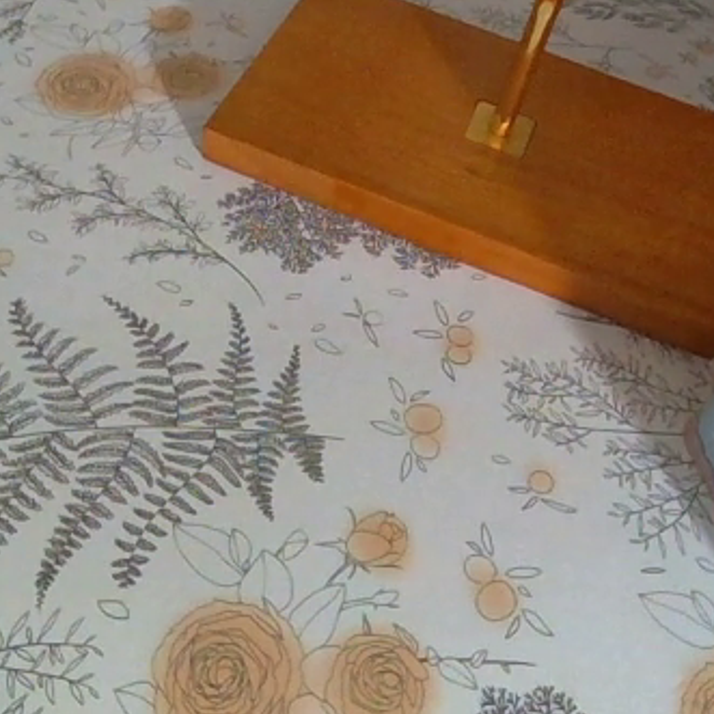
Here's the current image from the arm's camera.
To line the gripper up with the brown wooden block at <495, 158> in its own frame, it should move 2.0 in right and 1.4 in down.
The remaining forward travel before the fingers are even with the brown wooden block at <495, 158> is 9.9 in.
